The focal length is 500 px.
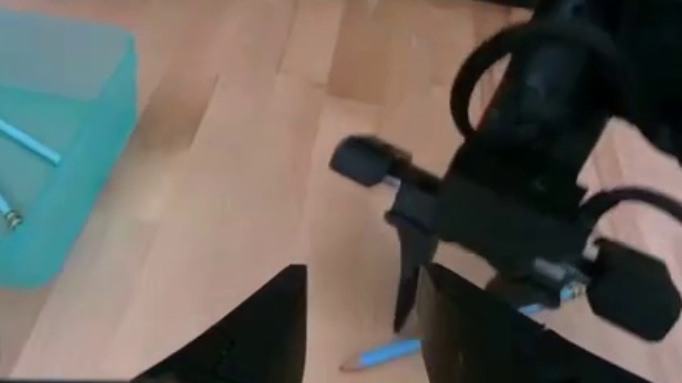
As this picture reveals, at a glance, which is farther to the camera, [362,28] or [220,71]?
[362,28]

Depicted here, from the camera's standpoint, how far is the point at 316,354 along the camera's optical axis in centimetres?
29.6

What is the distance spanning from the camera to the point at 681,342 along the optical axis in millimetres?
336

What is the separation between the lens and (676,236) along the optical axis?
394mm

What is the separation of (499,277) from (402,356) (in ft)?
0.26

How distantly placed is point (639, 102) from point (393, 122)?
235mm

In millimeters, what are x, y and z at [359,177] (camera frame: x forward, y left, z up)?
(277, -10, 7)

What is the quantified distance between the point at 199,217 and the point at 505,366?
0.30 metres

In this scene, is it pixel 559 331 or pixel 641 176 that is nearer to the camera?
pixel 559 331

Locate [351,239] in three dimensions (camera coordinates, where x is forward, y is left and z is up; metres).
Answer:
(0.351, -0.007, -0.034)

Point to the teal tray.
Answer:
(68,214)

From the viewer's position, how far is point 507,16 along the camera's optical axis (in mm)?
565

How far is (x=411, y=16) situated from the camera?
0.54 m

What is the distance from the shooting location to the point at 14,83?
39.4 centimetres

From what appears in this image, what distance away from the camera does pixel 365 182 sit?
0.28 m

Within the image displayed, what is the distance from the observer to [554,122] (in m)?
0.23

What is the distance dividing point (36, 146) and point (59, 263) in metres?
0.11
